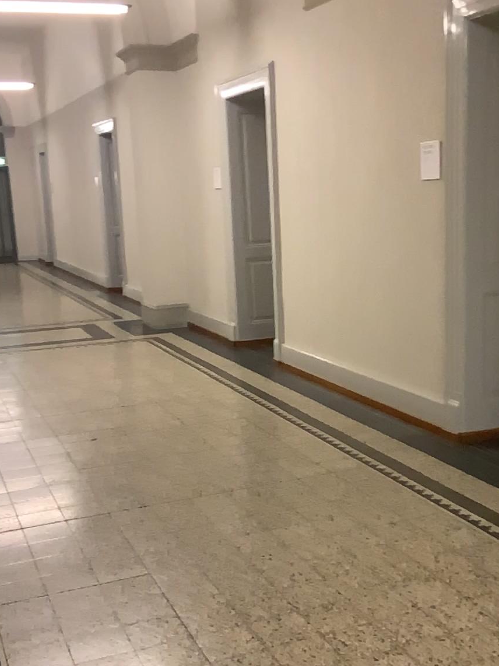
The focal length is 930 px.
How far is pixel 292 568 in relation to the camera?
3.67 meters

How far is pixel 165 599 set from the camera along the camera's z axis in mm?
3465

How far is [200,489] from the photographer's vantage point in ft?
15.3

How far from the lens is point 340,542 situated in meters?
3.91

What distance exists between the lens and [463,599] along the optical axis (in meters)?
3.33

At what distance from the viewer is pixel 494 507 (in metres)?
4.22
